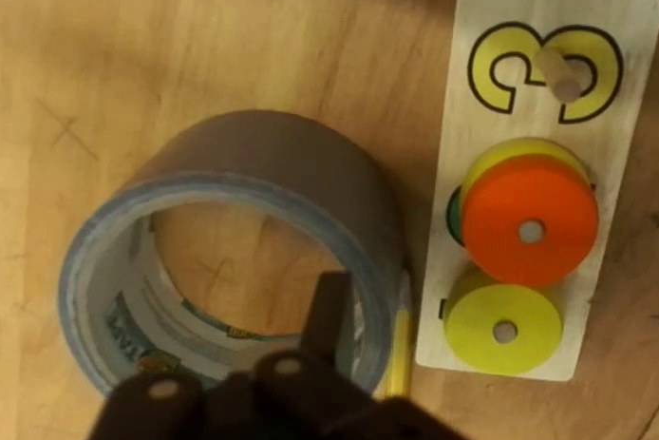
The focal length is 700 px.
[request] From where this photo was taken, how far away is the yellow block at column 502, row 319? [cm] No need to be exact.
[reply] 21cm
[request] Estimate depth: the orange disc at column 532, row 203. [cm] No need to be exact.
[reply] 18cm
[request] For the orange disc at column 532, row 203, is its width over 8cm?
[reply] no
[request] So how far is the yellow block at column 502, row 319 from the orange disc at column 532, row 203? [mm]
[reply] 45mm
